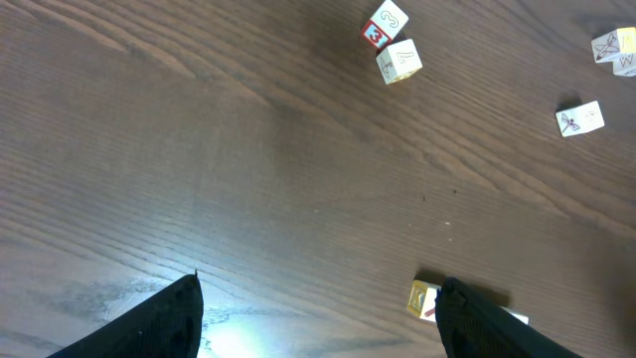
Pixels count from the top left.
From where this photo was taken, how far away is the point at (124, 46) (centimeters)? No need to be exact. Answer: The z-distance from the camera to the point at (124, 46) is 29 centimeters.
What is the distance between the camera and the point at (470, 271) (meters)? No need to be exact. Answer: Measured from the camera, the point at (470, 271) is 0.35 meters away.
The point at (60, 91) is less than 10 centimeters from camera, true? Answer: No
